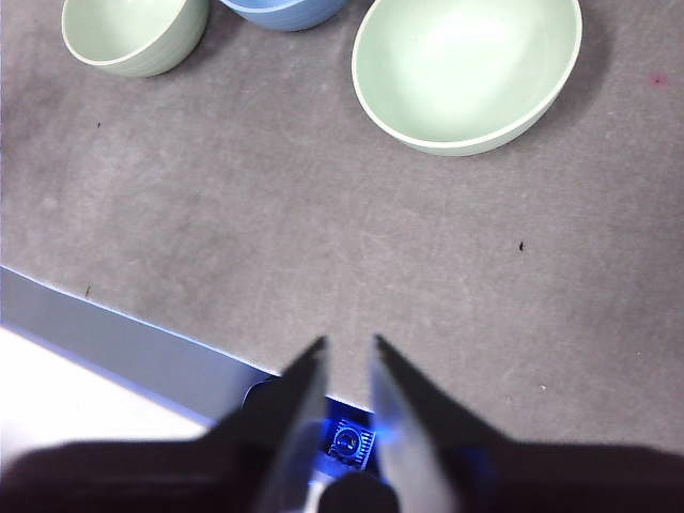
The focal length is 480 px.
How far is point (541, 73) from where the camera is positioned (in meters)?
0.30

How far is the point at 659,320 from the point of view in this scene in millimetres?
271

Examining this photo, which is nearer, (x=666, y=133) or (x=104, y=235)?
(x=666, y=133)

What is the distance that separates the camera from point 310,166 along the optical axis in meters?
0.37

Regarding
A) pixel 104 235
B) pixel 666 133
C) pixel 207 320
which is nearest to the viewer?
pixel 666 133

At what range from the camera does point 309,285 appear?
0.34m

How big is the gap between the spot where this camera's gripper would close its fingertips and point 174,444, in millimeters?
79

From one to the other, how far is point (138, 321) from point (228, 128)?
6.77 inches

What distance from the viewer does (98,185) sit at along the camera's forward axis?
43.2 cm

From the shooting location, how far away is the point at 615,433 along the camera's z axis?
266 millimetres

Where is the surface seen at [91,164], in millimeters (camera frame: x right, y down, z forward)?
(-236, -83, 441)

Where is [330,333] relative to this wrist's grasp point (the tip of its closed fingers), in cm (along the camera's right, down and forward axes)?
(-1.3, 2.9, 19.8)

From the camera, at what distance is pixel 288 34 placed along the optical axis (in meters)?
0.41

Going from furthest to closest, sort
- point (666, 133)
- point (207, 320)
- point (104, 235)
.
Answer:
point (104, 235)
point (207, 320)
point (666, 133)

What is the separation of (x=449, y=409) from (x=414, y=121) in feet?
0.89

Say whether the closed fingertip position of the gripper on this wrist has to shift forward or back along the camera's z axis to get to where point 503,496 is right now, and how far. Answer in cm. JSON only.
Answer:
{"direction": "back", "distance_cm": 8.0}

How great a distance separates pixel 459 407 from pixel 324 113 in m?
0.32

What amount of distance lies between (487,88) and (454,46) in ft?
0.14

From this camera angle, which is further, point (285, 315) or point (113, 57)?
point (113, 57)

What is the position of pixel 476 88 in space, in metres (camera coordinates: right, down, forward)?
(0.087, -0.115, 0.334)

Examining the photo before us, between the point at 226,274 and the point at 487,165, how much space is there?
0.21 m

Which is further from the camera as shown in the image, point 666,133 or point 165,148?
point 165,148

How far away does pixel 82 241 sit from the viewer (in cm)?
42.2

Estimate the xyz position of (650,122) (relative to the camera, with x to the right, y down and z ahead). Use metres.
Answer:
(0.184, -0.082, 0.297)

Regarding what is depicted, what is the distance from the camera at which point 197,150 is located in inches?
15.99

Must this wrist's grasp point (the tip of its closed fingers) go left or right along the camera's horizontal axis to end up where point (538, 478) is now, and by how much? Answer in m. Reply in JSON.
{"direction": "right", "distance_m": 0.021}

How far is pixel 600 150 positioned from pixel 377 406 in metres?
0.26
